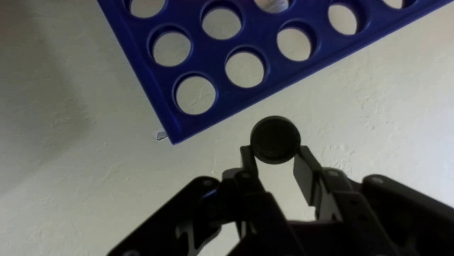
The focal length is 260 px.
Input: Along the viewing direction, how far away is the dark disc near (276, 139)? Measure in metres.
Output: The camera is 0.169 m from the dark disc near (276, 139).
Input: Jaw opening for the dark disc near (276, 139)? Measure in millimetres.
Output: 32 mm or so.
